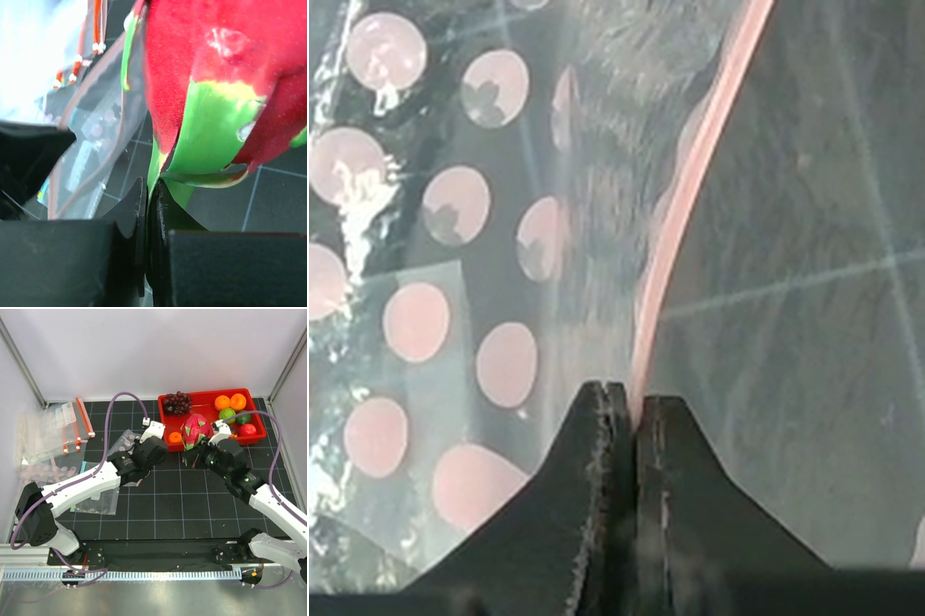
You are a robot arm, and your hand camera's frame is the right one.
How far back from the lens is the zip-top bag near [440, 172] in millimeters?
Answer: 356
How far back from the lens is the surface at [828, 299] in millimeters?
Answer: 311
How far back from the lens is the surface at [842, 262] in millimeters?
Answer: 310
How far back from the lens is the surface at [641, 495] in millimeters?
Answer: 106
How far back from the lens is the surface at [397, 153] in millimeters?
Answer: 361
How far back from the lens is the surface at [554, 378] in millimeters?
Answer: 340
